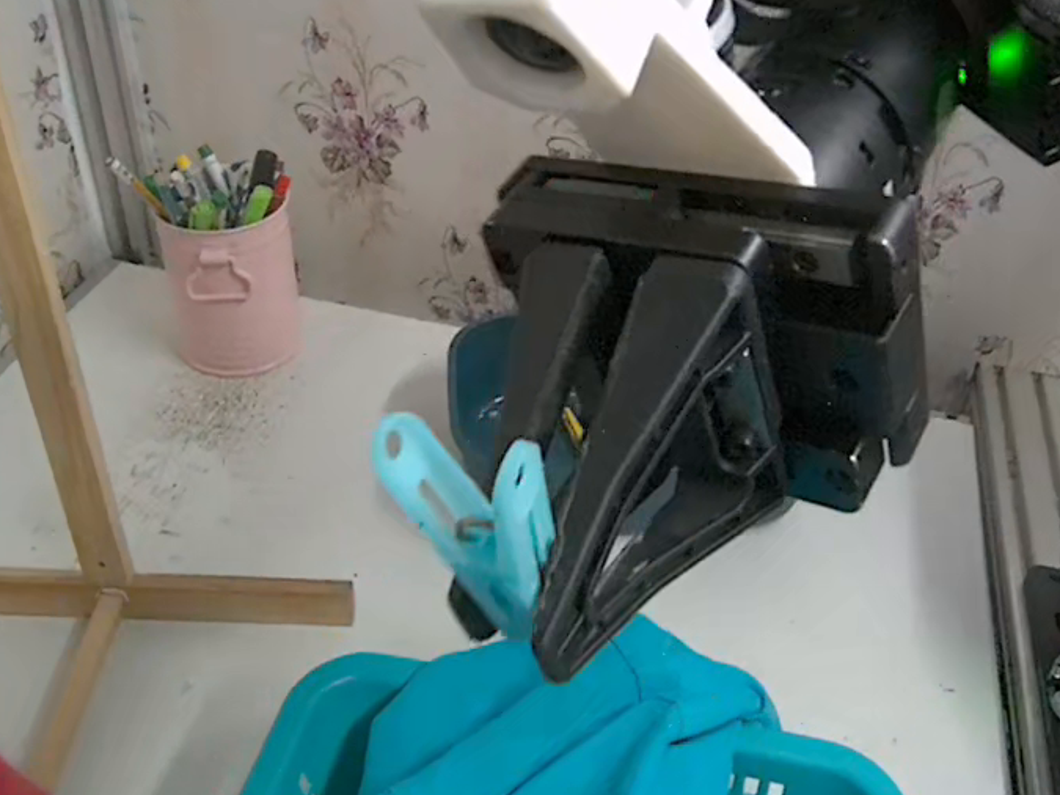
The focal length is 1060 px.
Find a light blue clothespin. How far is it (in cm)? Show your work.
Location: (487, 530)
Endpoints: (433, 545), (541, 458)
Span in the image = √((541 − 433)² + (545 − 458)²) = 139 px
True span ≈ 2.7 cm
Depth = focal length × true span / span in the image = 1060 × 2.7 / 139 = 20.6 cm
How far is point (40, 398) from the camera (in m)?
0.52
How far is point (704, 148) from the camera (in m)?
0.23
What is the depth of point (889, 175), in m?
0.25
